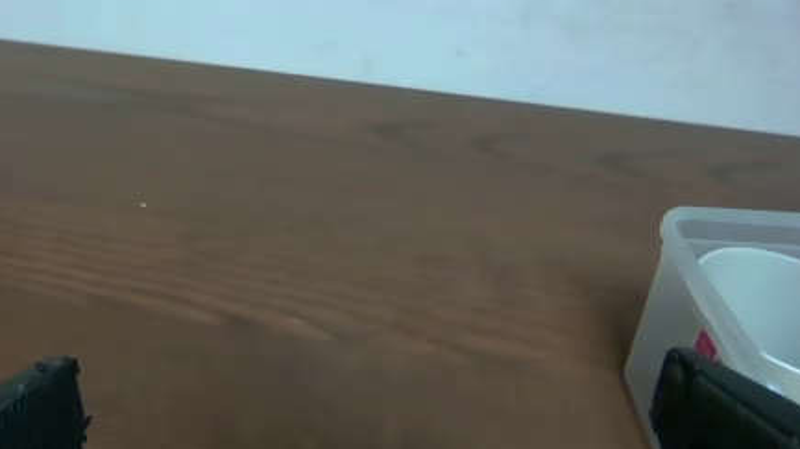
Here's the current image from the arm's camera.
Measured sideways from the fingers, the position of the grey cup seen at (797, 327) is 19.6 cm right.
Along the gripper's pointing direction, the grey cup seen at (797, 327) lies ahead of the fingertips by 13.6 cm.
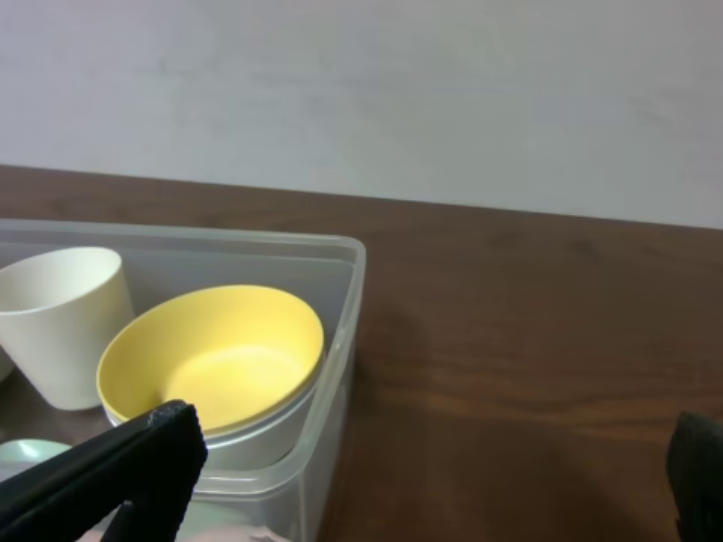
Measured sideways from the fingers, the position of the container seen at (345, 325) is 4.3 cm left.
Along the gripper's pointing direction, the container seen at (345, 325) lies ahead of the fingertips by 14.6 cm.
